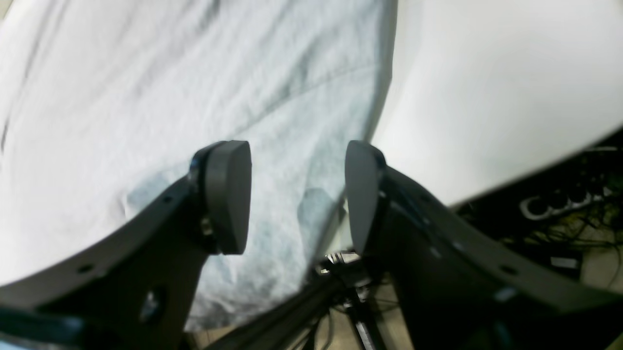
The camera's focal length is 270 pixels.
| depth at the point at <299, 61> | 19.1 cm |
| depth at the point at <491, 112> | 13.3 cm |
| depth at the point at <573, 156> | 12.0 cm |
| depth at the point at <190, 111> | 23.8 cm |
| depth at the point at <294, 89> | 19.1 cm |
